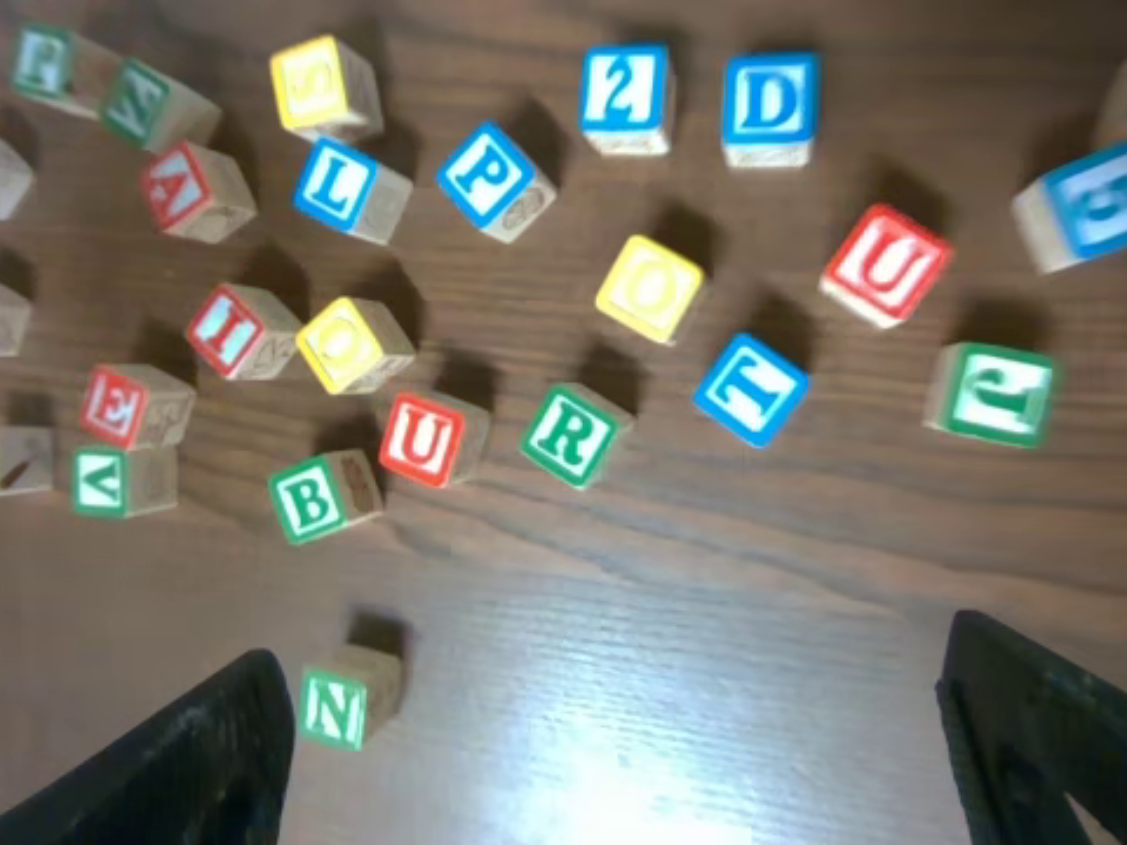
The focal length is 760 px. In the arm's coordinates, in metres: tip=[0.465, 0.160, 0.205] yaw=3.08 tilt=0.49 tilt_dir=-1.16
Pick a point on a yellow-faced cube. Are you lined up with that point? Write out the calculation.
Yellow-faced cube: pixel (656, 280)
Going straight down, the gripper lands at: (724, 511)
Error right in the picture ≈ -0.021 m
Error up in the picture ≈ 0.086 m
Picture right, in the arm's axes = (cos(yaw), sin(yaw)) = (cos(3.08), sin(3.08)) = (-0.998, 0.062)
Picture up, in the arm's axes = (-sin(yaw), cos(yaw)) = (-0.062, -0.998)
Move = error right * picture right + error up * picture up = -0.021 * (-0.998, 0.062) + 0.086 * (-0.062, -0.998) = (0.016, -0.087) m
Target = tip + move = (0.465, 0.160) + (0.016, -0.087) = (0.481, 0.073) m
Distance to move = sqrt(0.016^2 + (-0.087)^2) = 0.088 m
Lined up (within 0.02 m)? 0.088 >= 0.02, so no
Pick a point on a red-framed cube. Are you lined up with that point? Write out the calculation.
Red-framed cube: pixel (886, 268)
Going straight down, the gripper lands at: (724, 511)
Error right in the picture ≈ 0.056 m
Error up in the picture ≈ 0.087 m
Picture right, in the arm's axes = (cos(yaw), sin(yaw)) = (cos(3.08), sin(3.08)) = (-0.998, 0.062)
Picture up, in the arm's axes = (-sin(yaw), cos(yaw)) = (-0.062, -0.998)
Move = error right * picture right + error up * picture up = 0.056 * (-0.998, 0.062) + 0.087 * (-0.062, -0.998) = (-0.061, -0.083) m
Target = tip + move = (0.465, 0.160) + (-0.061, -0.083) = (0.404, 0.077) m
Distance to move = sqrt((-0.061)^2 + (-0.083)^2) = 0.103 m
Lined up (within 0.02 m)? 0.103 >= 0.02, so no
